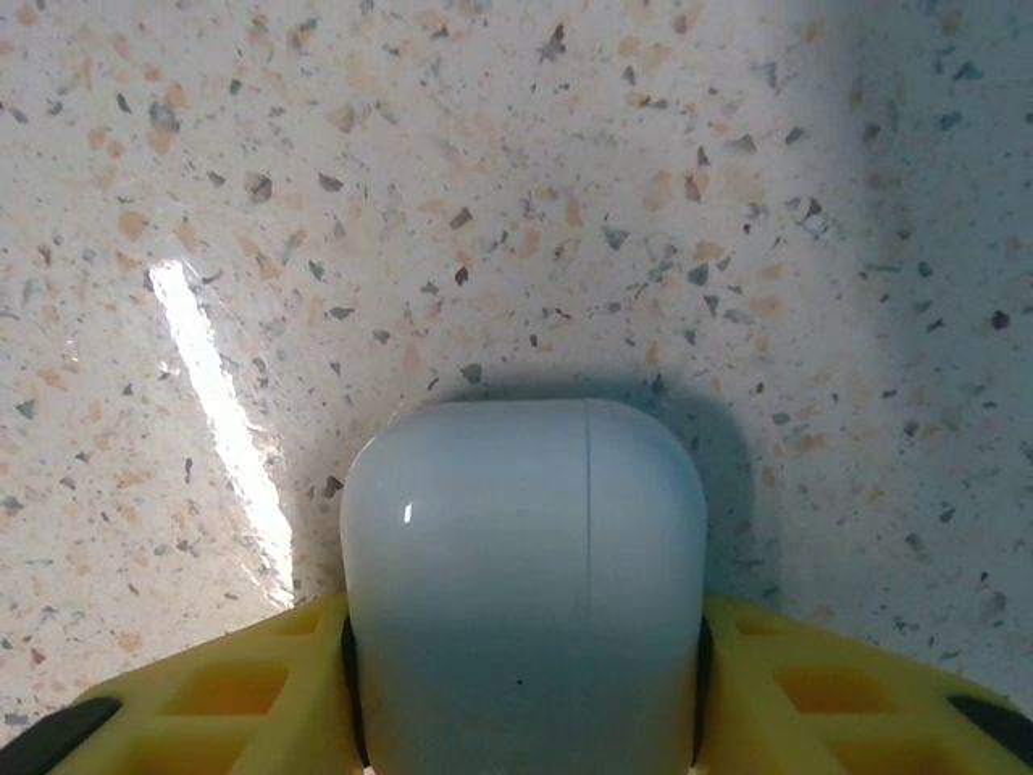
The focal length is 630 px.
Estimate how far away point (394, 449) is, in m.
0.074
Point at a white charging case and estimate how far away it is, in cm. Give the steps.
Pixel: (525, 536)
Opposite edges: (347, 587), (702, 587)
Apparent size = 702 - 347 = 355 px
Real size: about 4.3 cm
Depth = focal length * real size / apparent size = 630 * 4.3 / 355 = 7.6 cm
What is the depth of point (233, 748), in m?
0.057
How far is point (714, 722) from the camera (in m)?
0.068
